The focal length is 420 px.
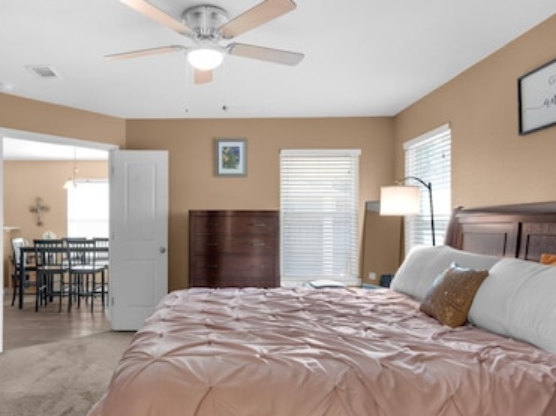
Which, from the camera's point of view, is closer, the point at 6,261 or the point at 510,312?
the point at 510,312

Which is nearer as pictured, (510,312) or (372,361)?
(372,361)

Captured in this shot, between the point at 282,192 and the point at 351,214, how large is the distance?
0.85 meters

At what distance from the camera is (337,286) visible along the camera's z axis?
397cm

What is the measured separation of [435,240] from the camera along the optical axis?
4.21 meters

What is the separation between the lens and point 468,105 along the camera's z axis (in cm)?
372

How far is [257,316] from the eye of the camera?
6.98 ft

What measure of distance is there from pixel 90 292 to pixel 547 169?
5535mm

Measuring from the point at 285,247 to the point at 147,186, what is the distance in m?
1.79

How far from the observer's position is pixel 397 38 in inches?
120

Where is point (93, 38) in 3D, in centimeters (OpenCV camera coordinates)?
(-124, -114, 267)

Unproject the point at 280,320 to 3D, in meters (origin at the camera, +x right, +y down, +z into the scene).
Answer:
(0.00, 0.56, 2.06)

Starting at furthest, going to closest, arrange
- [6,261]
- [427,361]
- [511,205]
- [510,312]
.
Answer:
1. [6,261]
2. [511,205]
3. [510,312]
4. [427,361]

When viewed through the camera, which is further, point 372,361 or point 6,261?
point 6,261

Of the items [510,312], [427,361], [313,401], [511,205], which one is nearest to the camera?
[313,401]

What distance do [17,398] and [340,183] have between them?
394 cm

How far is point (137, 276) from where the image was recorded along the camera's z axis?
451 cm

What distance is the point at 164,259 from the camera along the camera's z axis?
4.59 metres

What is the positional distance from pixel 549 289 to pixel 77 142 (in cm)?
417

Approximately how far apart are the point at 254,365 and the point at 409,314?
1.24m

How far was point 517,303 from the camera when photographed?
6.36ft

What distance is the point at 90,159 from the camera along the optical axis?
24.3ft

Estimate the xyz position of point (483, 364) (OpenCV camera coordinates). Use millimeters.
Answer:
(670, 532, 1528)
